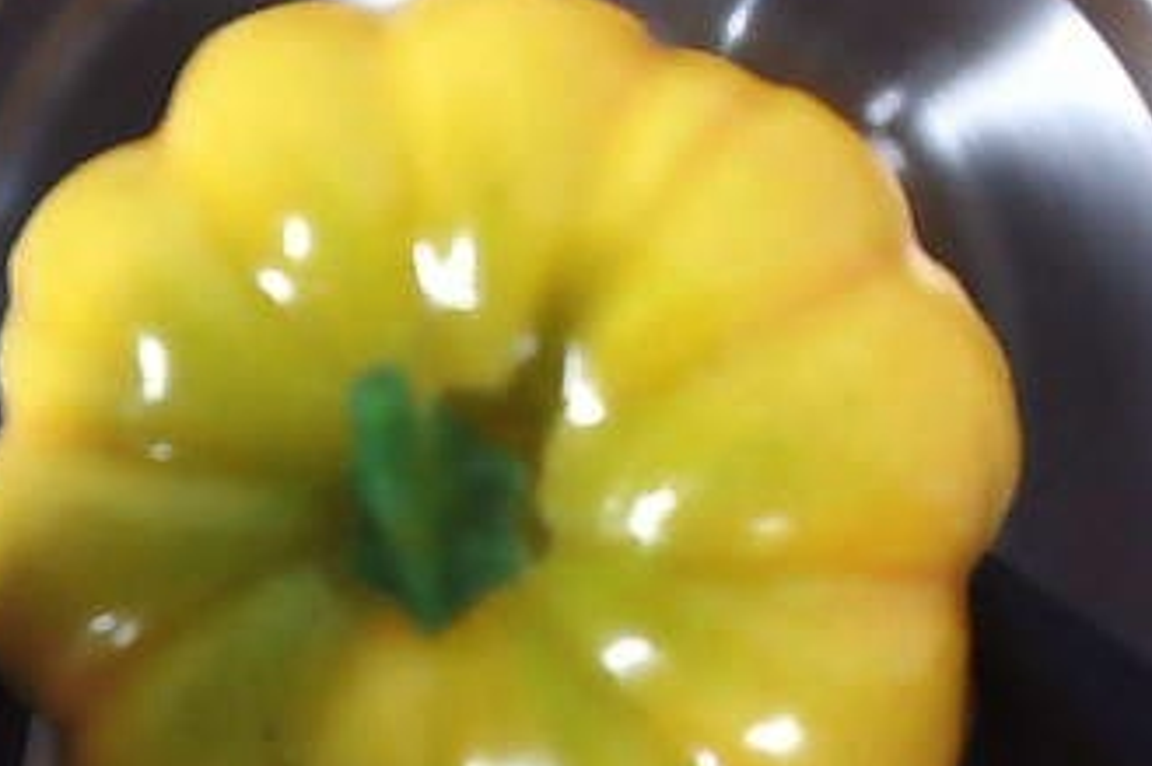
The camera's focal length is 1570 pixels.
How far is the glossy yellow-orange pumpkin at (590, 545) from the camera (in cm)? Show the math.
Real span ≈ 6.5 cm
Edge pixels: (6, 426), (963, 622)
Apparent span = √((963 - 6)² + (622 - 426)²) = 977 px
Depth = focal length × real span / apparent span = 1570 × 6.5 / 977 = 10.4 cm
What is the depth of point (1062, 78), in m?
0.160
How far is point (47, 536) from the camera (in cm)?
10.3
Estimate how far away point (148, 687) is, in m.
0.102
